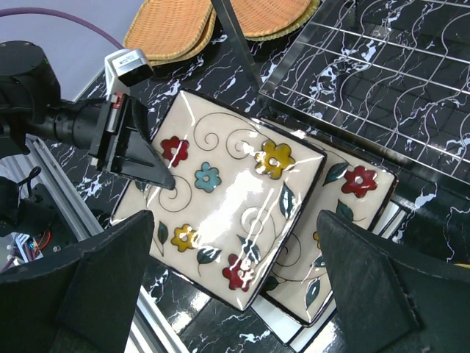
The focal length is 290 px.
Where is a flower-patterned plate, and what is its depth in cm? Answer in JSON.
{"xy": [245, 174], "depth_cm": 34.6}
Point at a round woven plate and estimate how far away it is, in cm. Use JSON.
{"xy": [167, 27], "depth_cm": 63.8}
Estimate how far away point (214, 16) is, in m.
0.593
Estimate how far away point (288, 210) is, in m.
0.328
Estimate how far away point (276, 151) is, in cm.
33.9
